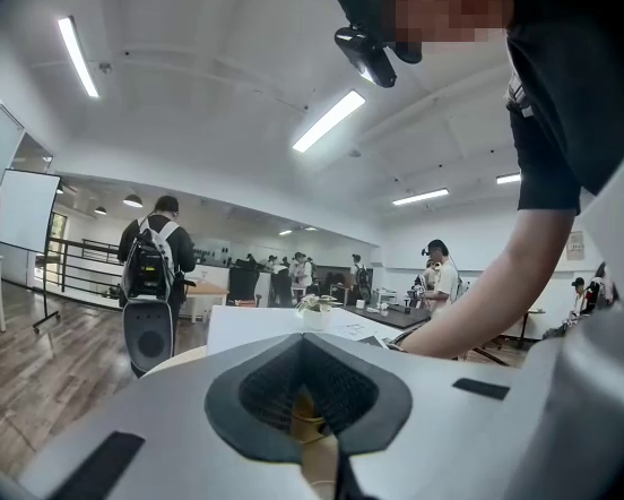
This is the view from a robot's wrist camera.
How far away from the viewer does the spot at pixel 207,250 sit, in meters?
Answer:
Approx. 4.44 m
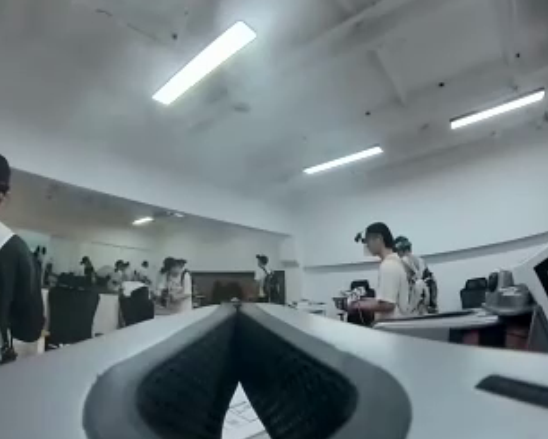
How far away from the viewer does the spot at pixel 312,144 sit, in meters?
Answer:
Approx. 4.69 m
